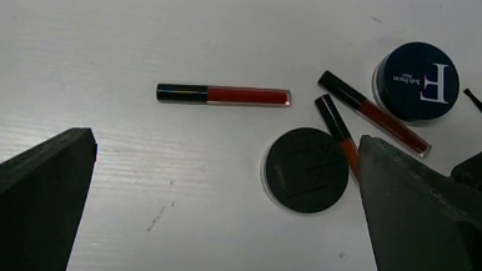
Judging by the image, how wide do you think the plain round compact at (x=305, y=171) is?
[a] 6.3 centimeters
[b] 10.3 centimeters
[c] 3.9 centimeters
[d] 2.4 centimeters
[a] 6.3 centimeters
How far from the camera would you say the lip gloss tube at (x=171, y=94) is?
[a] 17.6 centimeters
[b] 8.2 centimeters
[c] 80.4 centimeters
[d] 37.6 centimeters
[d] 37.6 centimeters
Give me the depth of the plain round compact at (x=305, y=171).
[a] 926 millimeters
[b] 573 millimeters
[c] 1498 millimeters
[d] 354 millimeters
[d] 354 millimeters
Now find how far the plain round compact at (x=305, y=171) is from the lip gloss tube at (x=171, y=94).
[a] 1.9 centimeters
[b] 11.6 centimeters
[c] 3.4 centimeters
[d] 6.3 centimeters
[b] 11.6 centimeters
